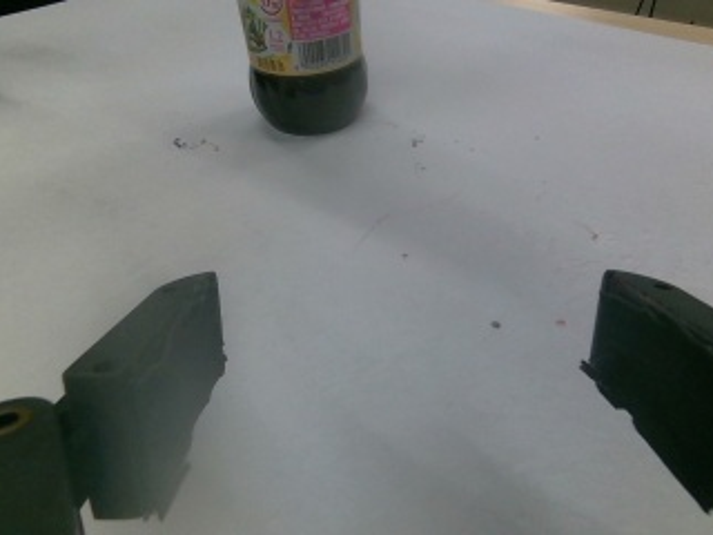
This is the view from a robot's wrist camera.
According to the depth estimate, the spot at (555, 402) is 14.3 centimetres from the camera.
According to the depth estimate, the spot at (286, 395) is 15.1 centimetres from the camera.
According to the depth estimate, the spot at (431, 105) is 28.5 centimetres from the camera.
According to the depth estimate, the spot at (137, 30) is 41.8 centimetres from the camera.
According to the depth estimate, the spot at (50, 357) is 16.7 centimetres from the camera.
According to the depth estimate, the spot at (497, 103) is 28.1 centimetres from the camera.
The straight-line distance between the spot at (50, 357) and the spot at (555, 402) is 16.7 centimetres.
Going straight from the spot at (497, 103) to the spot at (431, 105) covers 3.9 centimetres.
